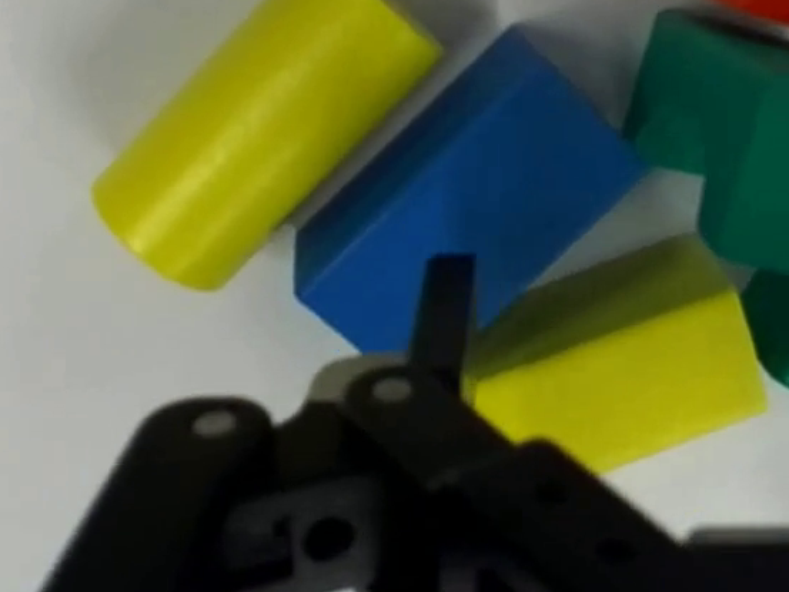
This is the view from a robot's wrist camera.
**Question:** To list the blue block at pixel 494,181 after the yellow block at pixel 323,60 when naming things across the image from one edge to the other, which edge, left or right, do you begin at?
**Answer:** Left.

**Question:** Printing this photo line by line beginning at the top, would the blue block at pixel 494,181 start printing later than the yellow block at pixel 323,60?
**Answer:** Yes.

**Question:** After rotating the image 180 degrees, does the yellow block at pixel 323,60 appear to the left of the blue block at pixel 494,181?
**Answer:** No.

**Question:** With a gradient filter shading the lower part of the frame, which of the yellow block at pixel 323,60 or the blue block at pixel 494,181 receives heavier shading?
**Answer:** The blue block.

